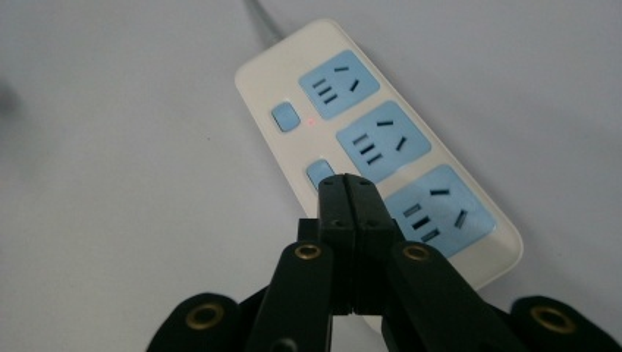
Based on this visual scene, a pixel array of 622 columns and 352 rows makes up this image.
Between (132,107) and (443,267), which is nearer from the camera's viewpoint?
(443,267)

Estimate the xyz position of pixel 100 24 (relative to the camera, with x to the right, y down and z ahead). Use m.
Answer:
(-0.198, -0.143, 0.299)

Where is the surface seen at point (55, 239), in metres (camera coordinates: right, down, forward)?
(-0.175, 0.044, 0.217)

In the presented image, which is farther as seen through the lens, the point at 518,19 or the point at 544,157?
the point at 518,19

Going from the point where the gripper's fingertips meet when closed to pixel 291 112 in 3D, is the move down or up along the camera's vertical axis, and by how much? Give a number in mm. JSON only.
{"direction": "up", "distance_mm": 40}

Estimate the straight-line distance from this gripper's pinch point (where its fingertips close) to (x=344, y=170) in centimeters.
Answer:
4.0

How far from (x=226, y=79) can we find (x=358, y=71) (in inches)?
4.19

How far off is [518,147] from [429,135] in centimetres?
5.4

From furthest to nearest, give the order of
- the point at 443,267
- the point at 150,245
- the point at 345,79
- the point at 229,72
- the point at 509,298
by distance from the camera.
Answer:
the point at 229,72
the point at 150,245
the point at 345,79
the point at 509,298
the point at 443,267

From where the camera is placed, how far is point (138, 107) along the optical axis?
0.243 meters

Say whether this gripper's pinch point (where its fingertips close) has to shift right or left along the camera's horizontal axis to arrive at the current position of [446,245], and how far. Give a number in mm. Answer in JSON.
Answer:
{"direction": "right", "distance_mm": 46}

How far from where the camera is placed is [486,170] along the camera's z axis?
0.161 metres

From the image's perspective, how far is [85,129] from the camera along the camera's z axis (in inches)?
9.82

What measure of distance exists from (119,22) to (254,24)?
0.471ft

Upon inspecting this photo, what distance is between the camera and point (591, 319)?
130 millimetres

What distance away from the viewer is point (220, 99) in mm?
224

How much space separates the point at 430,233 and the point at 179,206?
0.488 feet

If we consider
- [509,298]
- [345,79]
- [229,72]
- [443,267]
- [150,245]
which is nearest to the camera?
[443,267]

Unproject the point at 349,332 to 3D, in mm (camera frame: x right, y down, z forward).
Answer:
(19, 74, 150)

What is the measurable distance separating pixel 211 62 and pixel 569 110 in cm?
22.7

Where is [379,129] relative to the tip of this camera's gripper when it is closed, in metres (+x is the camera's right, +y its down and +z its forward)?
(0.024, -0.029, 0.041)

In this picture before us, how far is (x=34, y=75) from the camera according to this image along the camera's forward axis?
0.969 ft

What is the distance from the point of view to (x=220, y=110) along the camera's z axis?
22.0cm

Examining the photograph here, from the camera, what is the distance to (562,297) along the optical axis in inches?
5.30

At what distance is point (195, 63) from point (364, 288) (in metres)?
0.226

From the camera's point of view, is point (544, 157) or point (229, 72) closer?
point (544, 157)

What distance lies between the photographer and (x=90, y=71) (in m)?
0.276
